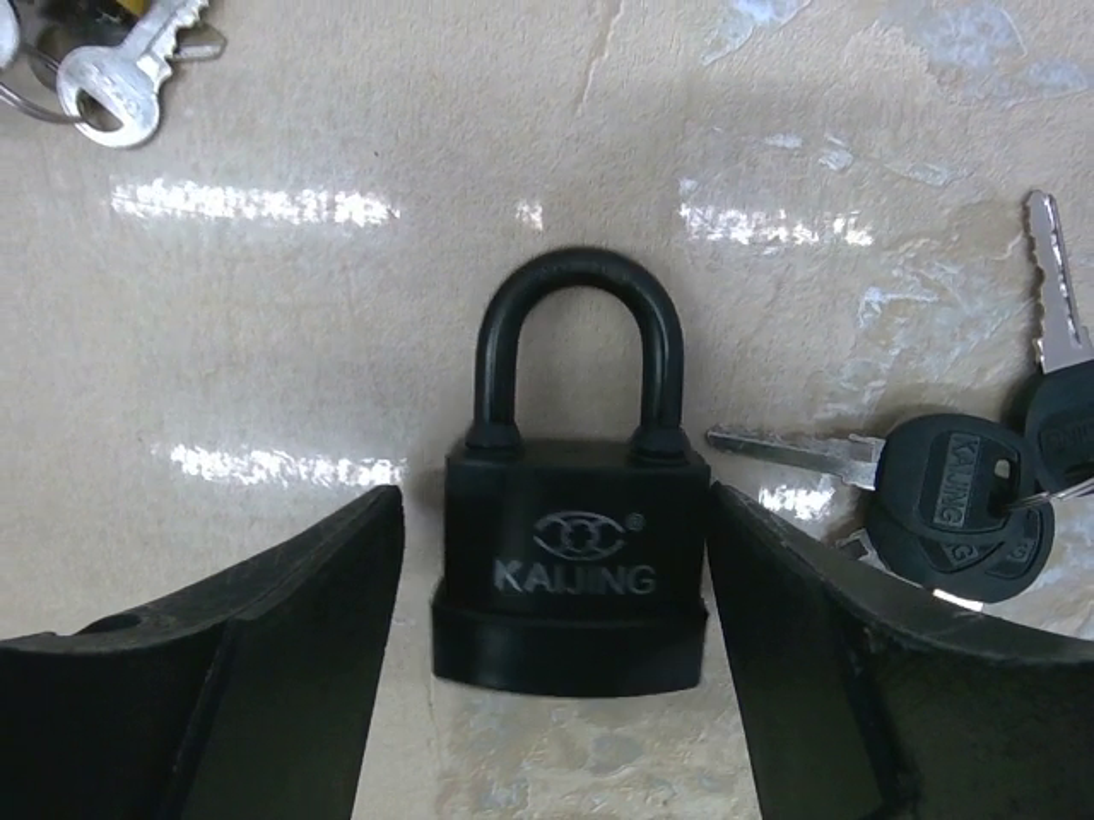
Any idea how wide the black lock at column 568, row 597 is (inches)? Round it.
about 2 inches
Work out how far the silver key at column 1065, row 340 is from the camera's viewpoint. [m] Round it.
about 0.14 metres
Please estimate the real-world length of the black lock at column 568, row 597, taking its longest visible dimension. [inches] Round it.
about 4 inches
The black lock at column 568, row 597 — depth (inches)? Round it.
about 5 inches
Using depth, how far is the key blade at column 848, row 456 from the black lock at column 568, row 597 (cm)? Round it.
about 7 centimetres
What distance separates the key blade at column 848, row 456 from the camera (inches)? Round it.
about 6 inches
